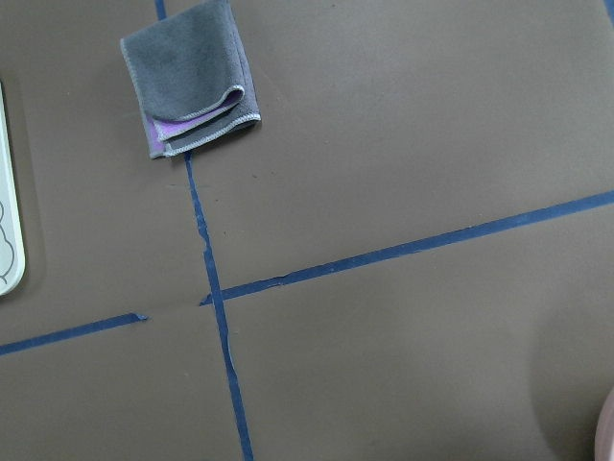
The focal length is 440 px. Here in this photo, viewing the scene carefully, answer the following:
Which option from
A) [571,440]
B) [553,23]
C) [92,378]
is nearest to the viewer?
[571,440]

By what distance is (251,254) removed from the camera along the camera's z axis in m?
0.42

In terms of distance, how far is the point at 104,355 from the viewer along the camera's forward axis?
1.442 feet

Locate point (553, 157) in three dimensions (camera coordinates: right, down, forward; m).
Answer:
(0.206, -0.061, 0.373)

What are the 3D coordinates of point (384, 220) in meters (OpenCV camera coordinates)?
(0.068, -0.008, 0.396)

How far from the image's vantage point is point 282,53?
0.43m

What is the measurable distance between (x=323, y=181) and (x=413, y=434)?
0.23 meters

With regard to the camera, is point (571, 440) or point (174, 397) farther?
point (174, 397)

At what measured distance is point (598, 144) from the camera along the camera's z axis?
0.37m

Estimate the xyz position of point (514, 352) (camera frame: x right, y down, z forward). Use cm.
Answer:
(16.9, 10.2, 36.4)

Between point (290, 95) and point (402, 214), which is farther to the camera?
point (290, 95)

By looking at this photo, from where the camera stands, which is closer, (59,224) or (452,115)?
(452,115)

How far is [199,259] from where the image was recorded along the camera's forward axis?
0.43 meters

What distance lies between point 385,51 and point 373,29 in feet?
0.08

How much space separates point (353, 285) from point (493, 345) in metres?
0.12

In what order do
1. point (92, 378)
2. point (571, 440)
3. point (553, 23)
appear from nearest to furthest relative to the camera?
point (571, 440) → point (553, 23) → point (92, 378)

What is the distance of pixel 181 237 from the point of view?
17.12 inches

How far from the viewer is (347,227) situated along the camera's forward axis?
40.2cm

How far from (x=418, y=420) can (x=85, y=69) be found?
0.48 metres

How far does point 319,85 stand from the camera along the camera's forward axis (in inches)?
16.57

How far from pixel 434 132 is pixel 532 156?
3.32 inches

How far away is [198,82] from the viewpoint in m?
0.43

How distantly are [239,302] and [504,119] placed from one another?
28.7cm
